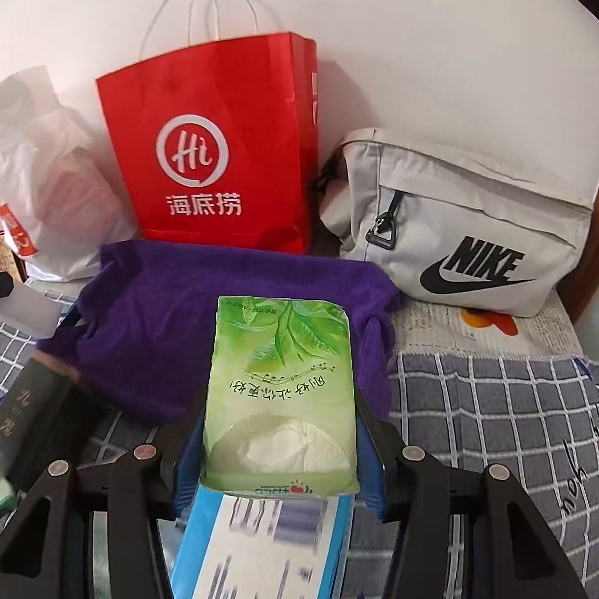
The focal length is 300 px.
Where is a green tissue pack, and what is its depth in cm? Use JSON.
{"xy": [280, 376], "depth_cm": 9.8}
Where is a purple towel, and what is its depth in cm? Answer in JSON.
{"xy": [155, 322], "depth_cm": 31.4}
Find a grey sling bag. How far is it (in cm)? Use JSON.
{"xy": [470, 219], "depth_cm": 24.6}
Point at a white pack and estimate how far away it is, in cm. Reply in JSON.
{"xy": [35, 309], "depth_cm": 18.2}
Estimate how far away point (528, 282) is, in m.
0.26
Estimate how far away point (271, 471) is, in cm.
8.3
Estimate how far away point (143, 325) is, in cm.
31.2
